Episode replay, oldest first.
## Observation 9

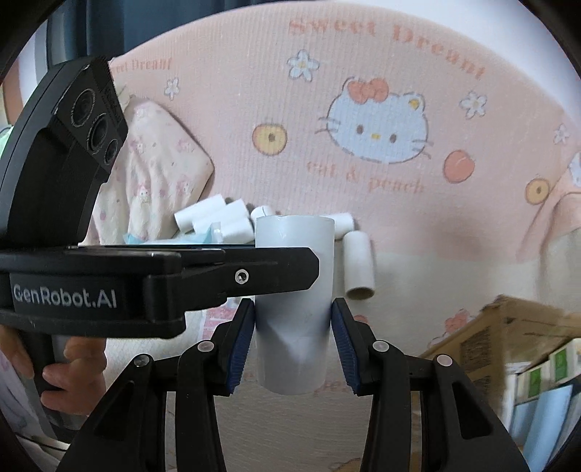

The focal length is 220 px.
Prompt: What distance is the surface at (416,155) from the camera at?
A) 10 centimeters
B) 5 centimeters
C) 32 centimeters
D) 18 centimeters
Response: C

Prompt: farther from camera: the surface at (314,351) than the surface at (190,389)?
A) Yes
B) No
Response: A

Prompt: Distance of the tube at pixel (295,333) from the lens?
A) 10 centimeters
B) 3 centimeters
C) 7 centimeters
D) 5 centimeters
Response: A

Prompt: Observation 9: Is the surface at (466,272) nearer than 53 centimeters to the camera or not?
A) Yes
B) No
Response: A

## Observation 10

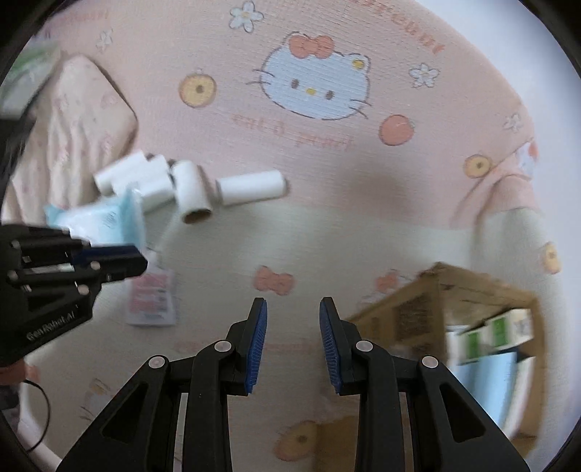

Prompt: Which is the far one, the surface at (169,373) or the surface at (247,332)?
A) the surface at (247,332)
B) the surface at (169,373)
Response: A

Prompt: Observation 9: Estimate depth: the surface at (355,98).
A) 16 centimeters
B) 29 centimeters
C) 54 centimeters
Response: B

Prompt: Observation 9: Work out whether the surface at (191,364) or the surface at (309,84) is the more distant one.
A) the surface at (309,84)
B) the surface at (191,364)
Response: A

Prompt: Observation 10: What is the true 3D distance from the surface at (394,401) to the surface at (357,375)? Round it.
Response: 2 centimeters

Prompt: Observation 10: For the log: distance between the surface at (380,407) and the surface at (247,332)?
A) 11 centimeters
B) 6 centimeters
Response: B

